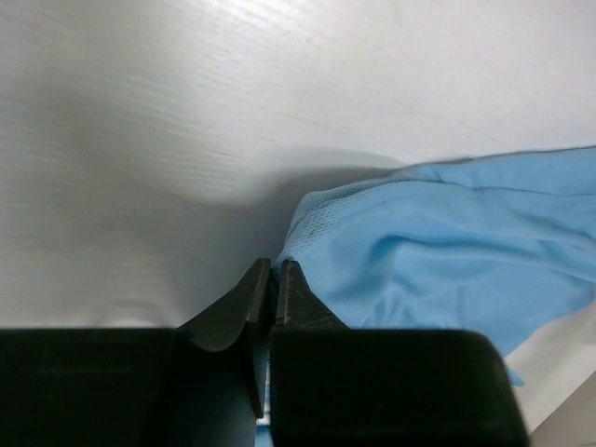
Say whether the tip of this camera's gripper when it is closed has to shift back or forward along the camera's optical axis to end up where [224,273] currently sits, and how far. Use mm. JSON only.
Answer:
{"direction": "forward", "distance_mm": 60}

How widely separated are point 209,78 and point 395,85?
9.4 centimetres

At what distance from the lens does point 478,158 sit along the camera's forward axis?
0.238 m

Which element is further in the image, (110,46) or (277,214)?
(277,214)

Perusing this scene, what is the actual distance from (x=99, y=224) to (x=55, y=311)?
5.5 cm

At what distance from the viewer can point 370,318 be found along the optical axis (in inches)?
9.78

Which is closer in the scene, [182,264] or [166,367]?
[166,367]

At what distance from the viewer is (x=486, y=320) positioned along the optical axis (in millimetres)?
343

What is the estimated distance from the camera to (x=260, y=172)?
183 mm

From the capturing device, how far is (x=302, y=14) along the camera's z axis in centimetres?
14.9

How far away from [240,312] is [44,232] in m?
0.119

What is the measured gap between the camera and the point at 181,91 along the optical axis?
5.82 inches

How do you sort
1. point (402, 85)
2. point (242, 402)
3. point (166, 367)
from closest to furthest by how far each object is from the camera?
point (166, 367) → point (242, 402) → point (402, 85)

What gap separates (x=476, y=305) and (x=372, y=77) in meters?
0.240

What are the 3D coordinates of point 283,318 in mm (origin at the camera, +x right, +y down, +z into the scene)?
(-2, 22, 87)

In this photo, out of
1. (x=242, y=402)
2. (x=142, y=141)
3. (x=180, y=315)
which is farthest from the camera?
(x=180, y=315)

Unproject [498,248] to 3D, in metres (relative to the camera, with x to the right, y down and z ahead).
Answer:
(0.162, 0.016, 0.282)

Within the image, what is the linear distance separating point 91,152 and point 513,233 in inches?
10.99

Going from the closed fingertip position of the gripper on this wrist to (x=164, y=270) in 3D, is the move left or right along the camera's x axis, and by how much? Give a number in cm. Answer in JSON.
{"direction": "left", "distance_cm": 6.1}

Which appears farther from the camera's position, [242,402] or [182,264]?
[182,264]

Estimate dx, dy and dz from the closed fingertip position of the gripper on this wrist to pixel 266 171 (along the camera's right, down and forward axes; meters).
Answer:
(-0.007, -0.044, 0.034)

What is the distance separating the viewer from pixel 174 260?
0.192m

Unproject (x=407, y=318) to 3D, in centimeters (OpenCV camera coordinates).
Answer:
(8.9, 7.0, 27.8)

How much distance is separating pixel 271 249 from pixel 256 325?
0.124m

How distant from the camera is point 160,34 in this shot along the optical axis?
13.4 centimetres

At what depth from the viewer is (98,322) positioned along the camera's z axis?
195 mm

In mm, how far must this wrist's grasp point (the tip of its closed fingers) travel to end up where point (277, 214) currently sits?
56
